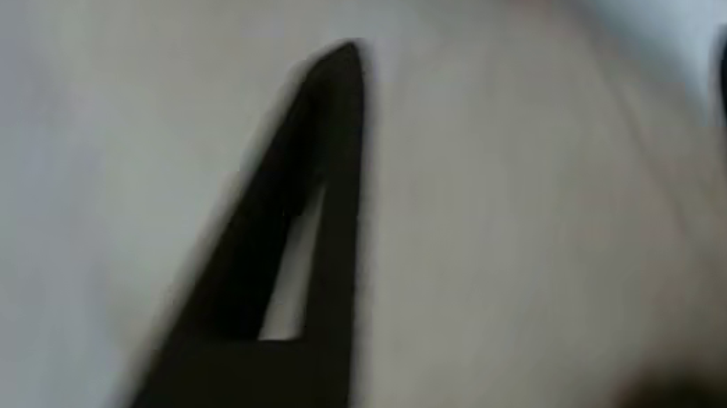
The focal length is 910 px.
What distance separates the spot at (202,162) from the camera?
about 501 mm
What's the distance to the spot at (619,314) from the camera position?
about 661 mm
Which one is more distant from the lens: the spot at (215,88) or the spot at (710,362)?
the spot at (710,362)
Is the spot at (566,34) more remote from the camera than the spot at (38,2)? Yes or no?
yes
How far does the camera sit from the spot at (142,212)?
about 485 mm
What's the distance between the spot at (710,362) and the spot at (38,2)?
about 537 mm
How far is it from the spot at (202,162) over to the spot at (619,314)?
about 332 mm
